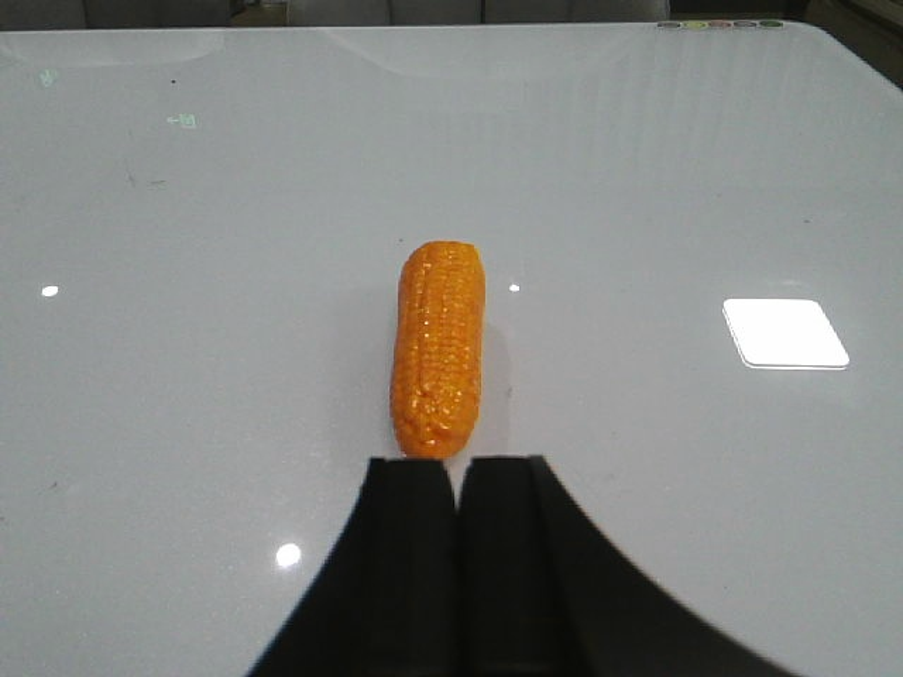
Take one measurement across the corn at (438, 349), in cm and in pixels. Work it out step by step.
Physical span ~ 3.7 cm
Endpoints: (395, 347), (480, 351)
Span in the image = sqrt((480 - 395)**2 + (351 - 347)**2) = 85 px
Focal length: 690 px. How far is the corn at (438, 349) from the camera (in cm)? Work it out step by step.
Distance from the camera = focal length * physical span / span in the image = 690 * 3.7 / 85 = 30.0 cm
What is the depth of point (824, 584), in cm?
25.5
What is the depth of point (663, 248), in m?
0.43
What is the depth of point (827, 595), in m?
0.25
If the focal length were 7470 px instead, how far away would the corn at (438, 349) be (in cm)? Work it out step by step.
Distance from the camera = focal length * physical span / span in the image = 7470 * 3.7 / 85 = 325.2 cm
